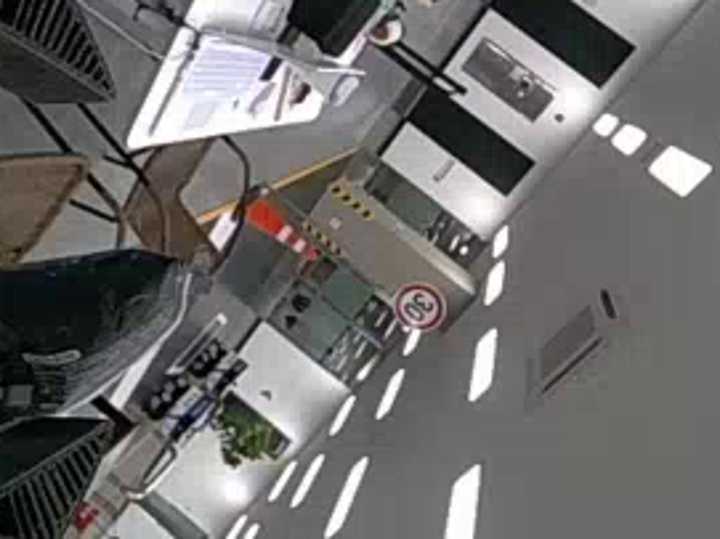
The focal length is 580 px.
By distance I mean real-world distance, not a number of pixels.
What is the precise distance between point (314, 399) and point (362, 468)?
4.262 meters

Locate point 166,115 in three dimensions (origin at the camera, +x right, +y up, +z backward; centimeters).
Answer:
(-38.7, 30.7, -111.5)

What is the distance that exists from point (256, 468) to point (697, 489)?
27.192 feet

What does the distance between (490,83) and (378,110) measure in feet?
8.387

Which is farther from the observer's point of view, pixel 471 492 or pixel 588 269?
pixel 588 269

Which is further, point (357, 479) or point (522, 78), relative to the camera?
point (522, 78)

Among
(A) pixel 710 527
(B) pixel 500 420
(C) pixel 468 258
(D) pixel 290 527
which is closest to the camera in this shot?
(A) pixel 710 527

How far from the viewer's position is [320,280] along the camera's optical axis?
11.315 m

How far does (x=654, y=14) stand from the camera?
897.2cm

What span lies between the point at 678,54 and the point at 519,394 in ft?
19.860

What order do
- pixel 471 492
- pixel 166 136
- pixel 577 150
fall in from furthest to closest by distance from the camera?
1. pixel 577 150
2. pixel 471 492
3. pixel 166 136

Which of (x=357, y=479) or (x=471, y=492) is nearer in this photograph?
(x=471, y=492)

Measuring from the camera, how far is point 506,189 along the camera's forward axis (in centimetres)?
1023.3

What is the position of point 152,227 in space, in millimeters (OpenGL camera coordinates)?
(-783, 161, -2120)

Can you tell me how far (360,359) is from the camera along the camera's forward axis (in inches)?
453.05

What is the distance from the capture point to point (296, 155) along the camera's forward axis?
19.373 ft

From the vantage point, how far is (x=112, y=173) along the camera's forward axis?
8.426ft

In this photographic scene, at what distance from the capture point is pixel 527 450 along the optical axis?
374.4cm

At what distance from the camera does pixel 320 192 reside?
813.6 cm

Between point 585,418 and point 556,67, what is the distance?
7.629m

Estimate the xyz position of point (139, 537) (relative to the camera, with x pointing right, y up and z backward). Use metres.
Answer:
(-3.351, -4.082, -8.535)

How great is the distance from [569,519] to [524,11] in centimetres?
863.0

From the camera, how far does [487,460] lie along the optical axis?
4.175 m
